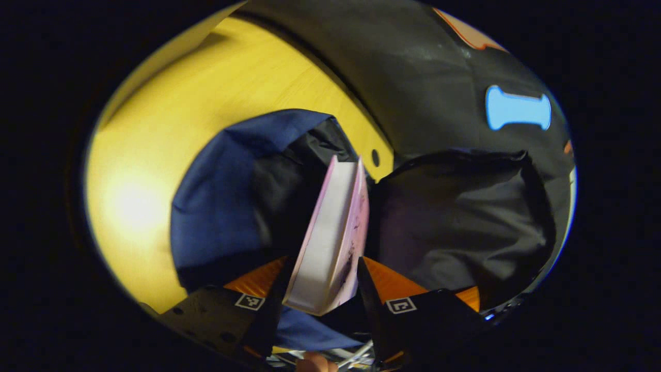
How much further from the lens than the spot at column 410, row 83 is the spot at column 400, row 117 (cm)? Roughly is fine. Reply in plain English. About 11 centimetres.
How much further from the lens than the spot at column 362, row 121 is the spot at column 382, row 153 (cm)? Roughly is fine. Reply in plain English. About 8 centimetres.
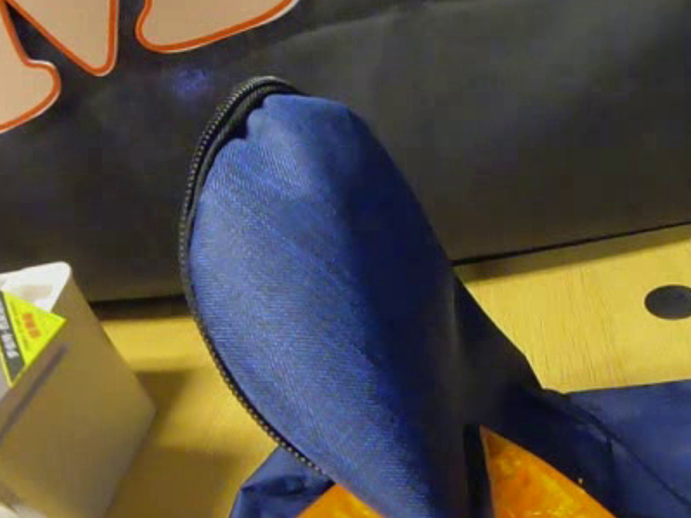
How much further from the lens than the spot at column 312, row 239 is the spot at column 149, row 66 (cm)? Roughly is fine. Reply in plain English. About 40 centimetres.
